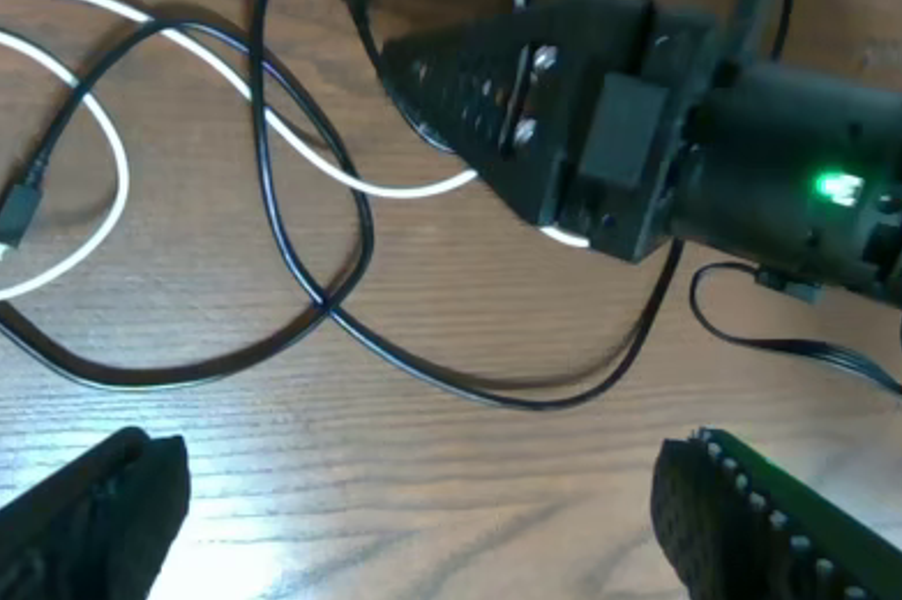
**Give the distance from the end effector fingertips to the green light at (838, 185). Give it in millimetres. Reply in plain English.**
The green light at (838, 185) sits 143 mm from the gripper's fingertips.

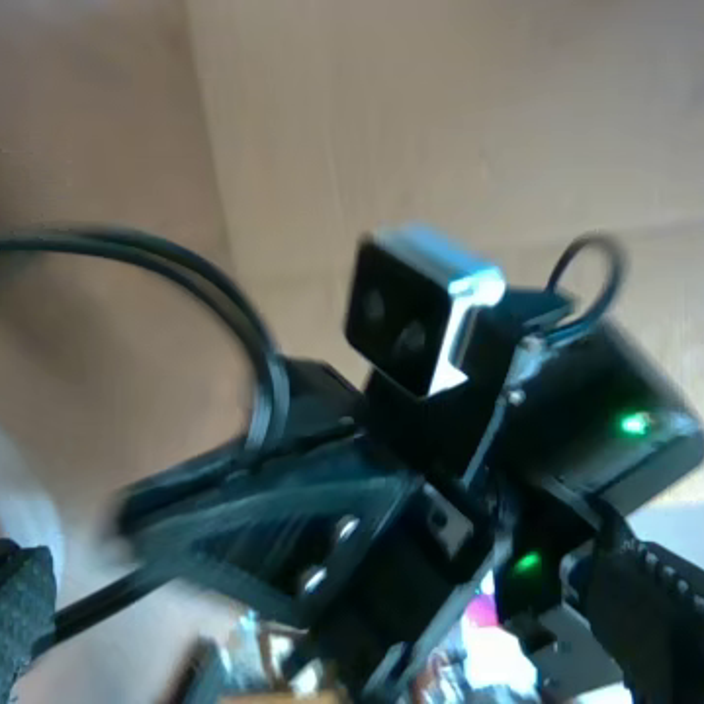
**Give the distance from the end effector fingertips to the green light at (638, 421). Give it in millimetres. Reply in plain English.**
The green light at (638, 421) sits 178 mm from the gripper's fingertips.

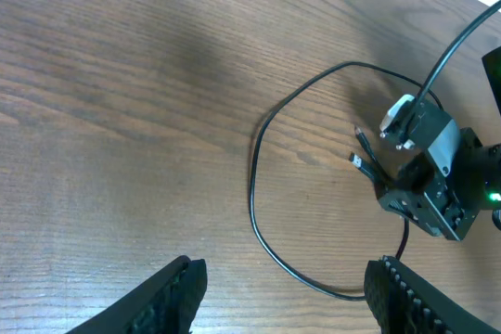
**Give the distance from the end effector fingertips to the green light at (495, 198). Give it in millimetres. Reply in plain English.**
The green light at (495, 198) sits 233 mm from the gripper's fingertips.

